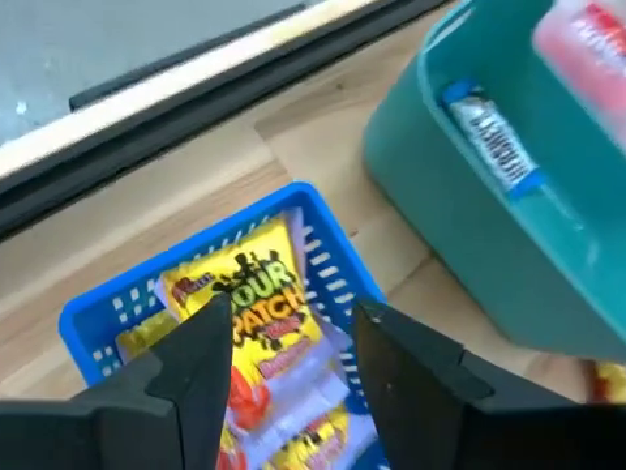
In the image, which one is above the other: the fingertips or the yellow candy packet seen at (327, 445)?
the fingertips
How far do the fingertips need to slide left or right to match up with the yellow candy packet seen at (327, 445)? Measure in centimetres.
right by 2.2
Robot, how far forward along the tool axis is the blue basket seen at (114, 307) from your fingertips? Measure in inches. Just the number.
1.7
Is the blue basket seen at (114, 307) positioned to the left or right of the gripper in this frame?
left
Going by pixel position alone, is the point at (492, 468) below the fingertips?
yes
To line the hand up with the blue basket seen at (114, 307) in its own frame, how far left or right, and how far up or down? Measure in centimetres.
left by 6.4; down by 2.3
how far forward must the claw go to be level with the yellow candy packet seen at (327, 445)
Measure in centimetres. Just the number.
4.7
